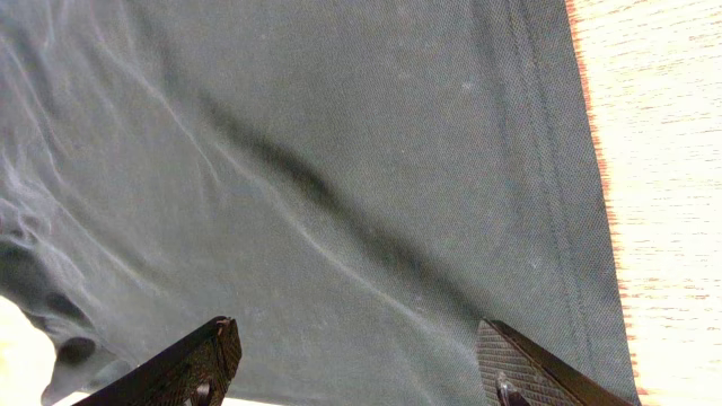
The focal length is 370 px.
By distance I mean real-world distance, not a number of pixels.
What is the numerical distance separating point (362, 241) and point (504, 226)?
0.072 metres

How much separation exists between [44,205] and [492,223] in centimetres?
41.3

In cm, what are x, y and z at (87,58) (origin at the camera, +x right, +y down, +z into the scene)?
(-19.7, -10.5, 26.4)

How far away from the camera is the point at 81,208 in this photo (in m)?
0.322

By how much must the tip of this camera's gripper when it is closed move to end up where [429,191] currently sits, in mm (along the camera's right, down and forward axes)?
(34, -40, 77)

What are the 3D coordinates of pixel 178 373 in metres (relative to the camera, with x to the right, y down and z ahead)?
(-0.033, 0.032, 0.067)

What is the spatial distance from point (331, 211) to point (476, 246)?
78mm

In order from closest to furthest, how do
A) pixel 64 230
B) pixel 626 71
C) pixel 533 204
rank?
pixel 626 71, pixel 533 204, pixel 64 230

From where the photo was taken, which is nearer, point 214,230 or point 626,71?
point 626,71

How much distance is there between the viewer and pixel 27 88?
31.3 centimetres

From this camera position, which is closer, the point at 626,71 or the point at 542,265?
the point at 626,71

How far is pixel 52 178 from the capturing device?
0.333 m

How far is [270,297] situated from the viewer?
0.240m

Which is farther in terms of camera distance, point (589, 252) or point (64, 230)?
point (64, 230)

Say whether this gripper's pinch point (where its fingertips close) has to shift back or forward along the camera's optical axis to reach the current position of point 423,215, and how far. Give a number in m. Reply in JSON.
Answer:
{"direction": "forward", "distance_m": 0.082}

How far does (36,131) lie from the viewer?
32.4 cm

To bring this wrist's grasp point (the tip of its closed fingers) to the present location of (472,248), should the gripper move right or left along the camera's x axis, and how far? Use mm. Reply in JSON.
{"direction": "right", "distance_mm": 53}

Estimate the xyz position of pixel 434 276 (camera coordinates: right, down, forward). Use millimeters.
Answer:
(38, 37, 182)

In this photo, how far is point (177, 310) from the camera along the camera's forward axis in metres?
0.295

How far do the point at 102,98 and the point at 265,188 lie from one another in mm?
160

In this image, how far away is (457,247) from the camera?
0.173 meters

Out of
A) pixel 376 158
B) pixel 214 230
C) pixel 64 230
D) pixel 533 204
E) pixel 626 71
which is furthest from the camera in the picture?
pixel 64 230

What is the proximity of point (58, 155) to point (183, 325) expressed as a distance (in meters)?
0.188

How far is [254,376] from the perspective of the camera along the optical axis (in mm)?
270

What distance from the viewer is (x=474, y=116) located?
15.5 centimetres

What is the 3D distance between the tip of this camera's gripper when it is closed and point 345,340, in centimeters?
13.4

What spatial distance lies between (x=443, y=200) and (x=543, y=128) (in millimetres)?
51
